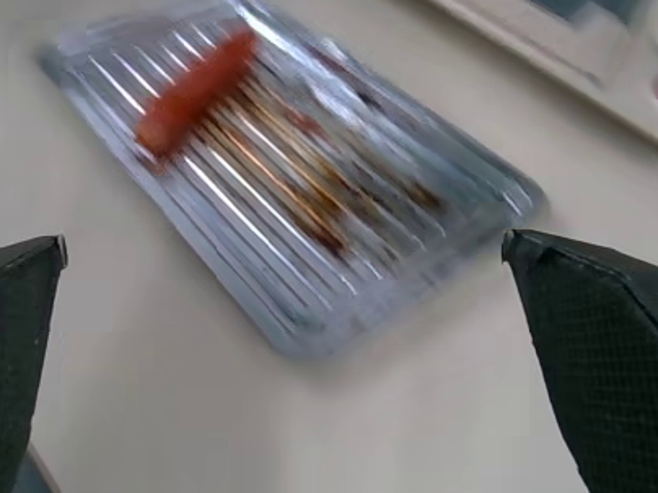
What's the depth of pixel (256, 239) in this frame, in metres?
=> 0.263
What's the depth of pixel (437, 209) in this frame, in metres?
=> 0.280
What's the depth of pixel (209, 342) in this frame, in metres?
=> 0.233
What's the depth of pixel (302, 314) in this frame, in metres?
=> 0.242
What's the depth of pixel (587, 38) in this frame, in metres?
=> 0.311
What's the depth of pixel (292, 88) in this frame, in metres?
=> 0.325
